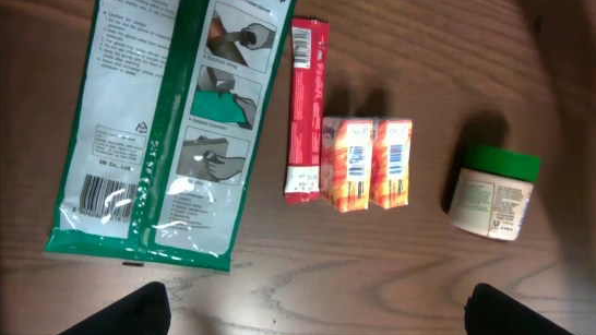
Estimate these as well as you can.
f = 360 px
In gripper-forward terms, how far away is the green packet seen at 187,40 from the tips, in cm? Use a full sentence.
Projected onto the approach axis, the distance from the fingertips to the green packet seen at 187,40 comes to 20.7 cm.
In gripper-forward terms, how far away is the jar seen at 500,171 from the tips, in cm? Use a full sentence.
Projected onto the approach axis, the distance from the fingertips to the jar seen at 500,171 comes to 22.2 cm.
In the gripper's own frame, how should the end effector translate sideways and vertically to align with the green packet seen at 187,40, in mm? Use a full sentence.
The sideways and vertical offset from the gripper's axis to the green packet seen at 187,40 is 94 mm to the left and 48 mm up.
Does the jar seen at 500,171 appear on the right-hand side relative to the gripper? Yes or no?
yes
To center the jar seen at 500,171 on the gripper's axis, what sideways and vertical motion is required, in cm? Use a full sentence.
To line the gripper up with the jar seen at 500,171 in its own frame, it should move 17.0 cm to the right and 6.5 cm down.
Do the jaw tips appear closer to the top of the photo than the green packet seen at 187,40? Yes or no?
No.
